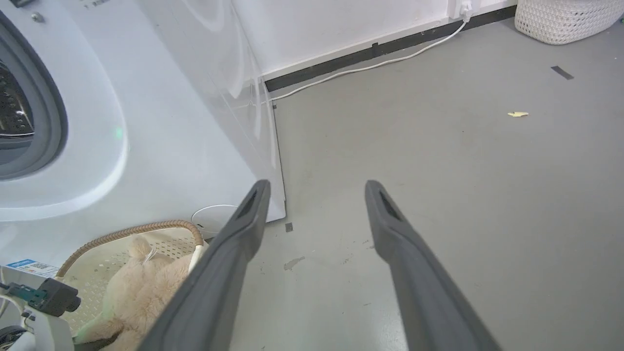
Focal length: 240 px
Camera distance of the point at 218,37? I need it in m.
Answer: ~0.403 m
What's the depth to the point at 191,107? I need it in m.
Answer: ~0.275 m
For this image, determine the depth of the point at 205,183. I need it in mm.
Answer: ~379 mm
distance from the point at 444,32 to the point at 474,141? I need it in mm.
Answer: ~472 mm
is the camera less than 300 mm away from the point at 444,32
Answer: No
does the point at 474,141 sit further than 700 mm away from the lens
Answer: No
